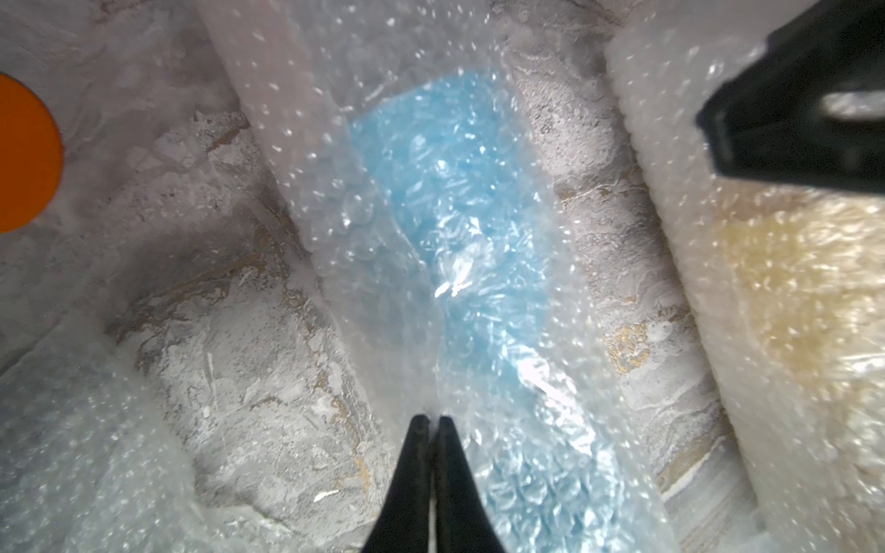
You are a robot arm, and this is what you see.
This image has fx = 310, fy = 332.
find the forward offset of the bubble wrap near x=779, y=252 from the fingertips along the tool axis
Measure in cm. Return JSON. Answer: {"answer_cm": 4.7}
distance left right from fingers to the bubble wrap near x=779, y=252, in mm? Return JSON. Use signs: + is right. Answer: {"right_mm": 133}
